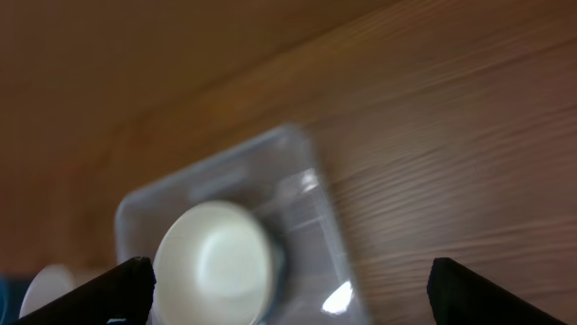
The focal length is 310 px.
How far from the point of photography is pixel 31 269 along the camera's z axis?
637 millimetres

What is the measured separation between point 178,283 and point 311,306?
0.183 meters

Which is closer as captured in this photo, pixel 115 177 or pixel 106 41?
pixel 106 41

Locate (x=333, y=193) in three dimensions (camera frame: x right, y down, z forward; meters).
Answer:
(0.064, 0.044, 0.443)

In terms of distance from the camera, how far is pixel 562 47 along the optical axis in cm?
38.6

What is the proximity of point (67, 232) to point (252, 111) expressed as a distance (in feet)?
1.524

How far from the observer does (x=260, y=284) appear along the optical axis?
0.407 meters

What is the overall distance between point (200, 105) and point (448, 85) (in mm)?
421

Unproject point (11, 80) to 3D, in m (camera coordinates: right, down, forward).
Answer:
(-0.454, -0.135, 0.498)

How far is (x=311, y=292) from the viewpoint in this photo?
417mm

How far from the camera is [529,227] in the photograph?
1.144ft

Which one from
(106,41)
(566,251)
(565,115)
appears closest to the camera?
(566,251)

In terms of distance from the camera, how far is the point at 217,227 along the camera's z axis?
453 mm

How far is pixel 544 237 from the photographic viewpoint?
34.2 centimetres

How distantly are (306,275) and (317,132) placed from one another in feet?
0.688

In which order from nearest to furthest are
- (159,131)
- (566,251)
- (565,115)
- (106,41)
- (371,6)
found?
(566,251) < (565,115) < (106,41) < (371,6) < (159,131)

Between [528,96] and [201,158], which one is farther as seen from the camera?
[201,158]

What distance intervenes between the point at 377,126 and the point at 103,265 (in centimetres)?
54.7

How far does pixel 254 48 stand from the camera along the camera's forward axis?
53.9 centimetres

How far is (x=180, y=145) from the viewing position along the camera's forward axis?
22.70 inches

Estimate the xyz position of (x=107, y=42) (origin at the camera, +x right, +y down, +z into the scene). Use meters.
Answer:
(-0.276, -0.184, 0.465)

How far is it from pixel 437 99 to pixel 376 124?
8.8 centimetres

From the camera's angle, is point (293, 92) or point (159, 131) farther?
point (159, 131)
